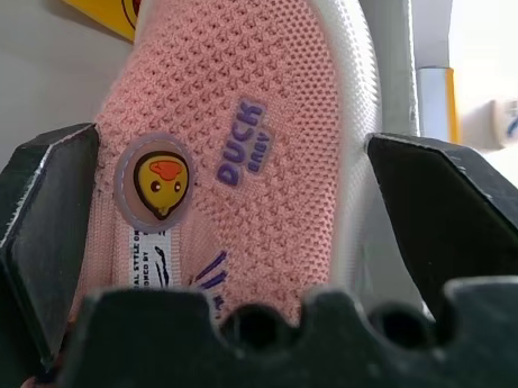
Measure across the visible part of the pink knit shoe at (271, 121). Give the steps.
True span ≈ 6.3 cm
Edge pixels: (105, 102), (366, 133)
Apparent span = √((366 - 105)² + (133 - 102)²) = 263 px
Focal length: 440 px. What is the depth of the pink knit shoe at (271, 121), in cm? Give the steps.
Depth = focal length · true span / apparent span = 440 · 6.3 / 263 = 10.5 cm
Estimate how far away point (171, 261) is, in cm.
10.3
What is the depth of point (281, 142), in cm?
10.2
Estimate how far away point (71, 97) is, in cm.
13.0
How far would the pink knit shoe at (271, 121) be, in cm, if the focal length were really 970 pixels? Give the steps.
Depth = focal length · true span / apparent span = 970 · 6.3 / 263 = 23.2 cm
